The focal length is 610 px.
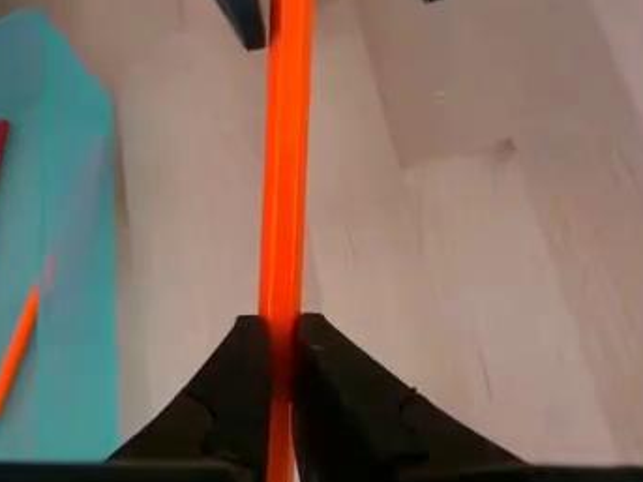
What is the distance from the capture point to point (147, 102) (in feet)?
1.067

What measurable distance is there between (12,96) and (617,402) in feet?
1.087

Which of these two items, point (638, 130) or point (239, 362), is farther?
point (638, 130)

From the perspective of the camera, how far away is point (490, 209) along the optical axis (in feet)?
0.876

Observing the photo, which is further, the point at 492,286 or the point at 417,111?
the point at 417,111

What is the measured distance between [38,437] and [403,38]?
268 mm

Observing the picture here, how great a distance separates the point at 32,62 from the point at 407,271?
224 millimetres

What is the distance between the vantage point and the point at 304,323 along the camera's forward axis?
0.329ft

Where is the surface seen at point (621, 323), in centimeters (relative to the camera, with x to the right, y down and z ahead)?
(11.0, 3.1, 24.5)

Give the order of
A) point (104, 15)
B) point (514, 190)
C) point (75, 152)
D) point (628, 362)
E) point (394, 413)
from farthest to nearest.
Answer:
point (104, 15)
point (75, 152)
point (514, 190)
point (628, 362)
point (394, 413)

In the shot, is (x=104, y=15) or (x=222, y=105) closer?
(x=222, y=105)

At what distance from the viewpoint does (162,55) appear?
33.1cm

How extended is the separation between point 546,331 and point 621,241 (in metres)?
0.045

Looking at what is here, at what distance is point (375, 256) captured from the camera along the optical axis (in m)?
0.274

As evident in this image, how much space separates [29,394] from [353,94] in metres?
0.225

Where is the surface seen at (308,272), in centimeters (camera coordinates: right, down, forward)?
(-0.7, 1.5, 27.9)

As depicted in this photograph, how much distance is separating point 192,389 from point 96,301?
24.9 cm

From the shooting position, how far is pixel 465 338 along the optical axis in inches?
10.11

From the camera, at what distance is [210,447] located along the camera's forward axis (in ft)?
0.199

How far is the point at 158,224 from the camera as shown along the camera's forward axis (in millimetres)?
305

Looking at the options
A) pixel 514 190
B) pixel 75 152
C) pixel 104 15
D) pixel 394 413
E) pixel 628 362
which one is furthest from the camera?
pixel 104 15

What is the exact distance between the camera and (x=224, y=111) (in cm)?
31.2

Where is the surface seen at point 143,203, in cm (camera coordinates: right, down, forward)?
(-9.4, -2.0, 31.0)
